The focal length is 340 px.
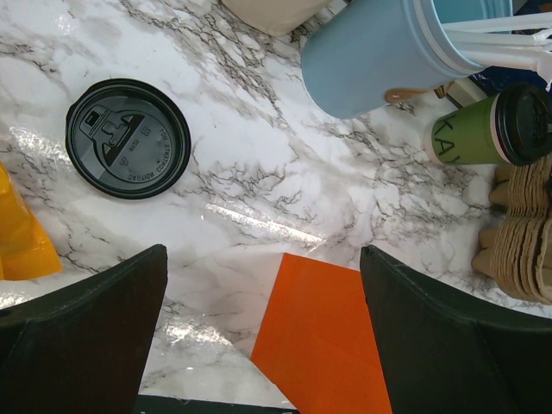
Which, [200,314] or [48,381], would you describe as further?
[200,314]

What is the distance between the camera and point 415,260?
436mm

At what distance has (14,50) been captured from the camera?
0.243m

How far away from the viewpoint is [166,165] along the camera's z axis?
0.288m

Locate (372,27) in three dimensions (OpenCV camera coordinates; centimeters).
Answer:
(7.6, -14.8, 27.0)

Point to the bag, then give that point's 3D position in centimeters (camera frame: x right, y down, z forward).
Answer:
[332, 336], at (4.0, 9.2, 24.7)

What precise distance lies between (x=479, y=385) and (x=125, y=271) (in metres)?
0.101

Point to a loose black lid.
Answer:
(128, 138)

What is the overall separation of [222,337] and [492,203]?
452 mm

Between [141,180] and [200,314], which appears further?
[200,314]

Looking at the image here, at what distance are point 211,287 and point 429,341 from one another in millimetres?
250

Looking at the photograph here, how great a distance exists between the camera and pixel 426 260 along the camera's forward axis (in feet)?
1.467

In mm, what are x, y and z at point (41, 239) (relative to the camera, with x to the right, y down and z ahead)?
(-161, 19, 227)

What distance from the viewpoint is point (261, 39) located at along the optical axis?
1.107ft

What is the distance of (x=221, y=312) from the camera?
0.314 meters

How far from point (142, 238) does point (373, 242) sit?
25.7 centimetres

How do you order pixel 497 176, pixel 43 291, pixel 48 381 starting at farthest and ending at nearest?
1. pixel 497 176
2. pixel 43 291
3. pixel 48 381

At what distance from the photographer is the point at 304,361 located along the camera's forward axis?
10.31 inches

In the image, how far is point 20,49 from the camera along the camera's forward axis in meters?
0.245
